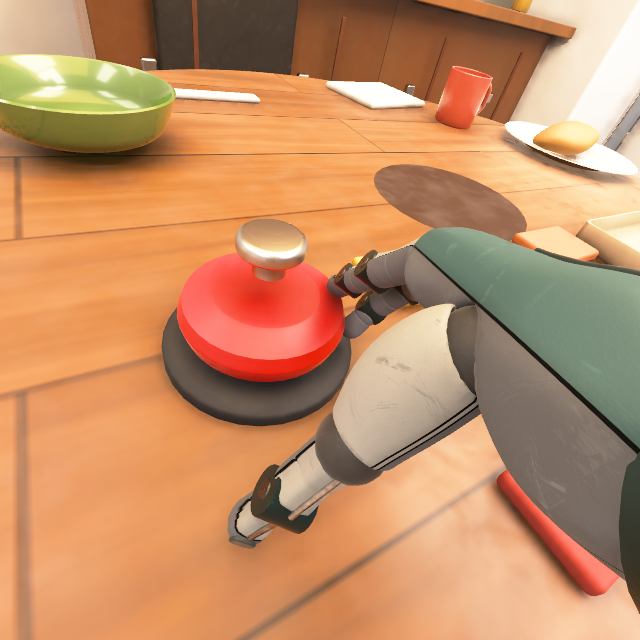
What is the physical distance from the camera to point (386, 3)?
1258 mm

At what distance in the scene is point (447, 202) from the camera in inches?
17.84

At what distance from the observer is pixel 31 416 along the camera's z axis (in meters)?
0.174

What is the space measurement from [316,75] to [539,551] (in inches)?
59.55

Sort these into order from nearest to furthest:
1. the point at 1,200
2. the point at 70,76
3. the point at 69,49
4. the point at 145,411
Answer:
the point at 145,411 < the point at 1,200 < the point at 70,76 < the point at 69,49

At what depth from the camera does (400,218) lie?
1.303 ft

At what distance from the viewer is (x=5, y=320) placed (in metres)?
0.209

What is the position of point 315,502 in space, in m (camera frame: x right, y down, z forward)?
(-0.001, 0.055, 0.109)

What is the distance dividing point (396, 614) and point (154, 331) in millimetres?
190

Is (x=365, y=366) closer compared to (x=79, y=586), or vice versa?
(x=365, y=366)

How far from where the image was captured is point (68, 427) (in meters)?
0.173

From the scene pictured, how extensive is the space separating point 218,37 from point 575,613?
1.366 m

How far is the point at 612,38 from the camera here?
4.983 ft

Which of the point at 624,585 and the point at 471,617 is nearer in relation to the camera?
the point at 471,617

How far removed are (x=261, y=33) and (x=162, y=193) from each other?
1.065 m

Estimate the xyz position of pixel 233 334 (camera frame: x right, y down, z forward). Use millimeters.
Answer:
(-42, 7, 177)

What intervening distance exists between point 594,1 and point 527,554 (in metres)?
2.271

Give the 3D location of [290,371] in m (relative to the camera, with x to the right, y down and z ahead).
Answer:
(-0.015, 0.026, 0.181)

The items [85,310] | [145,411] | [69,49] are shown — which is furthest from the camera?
[69,49]

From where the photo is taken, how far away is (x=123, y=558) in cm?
14.2

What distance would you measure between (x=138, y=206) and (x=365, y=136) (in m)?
0.401

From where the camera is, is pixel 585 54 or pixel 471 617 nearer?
pixel 471 617

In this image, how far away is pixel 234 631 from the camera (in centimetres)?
13.3
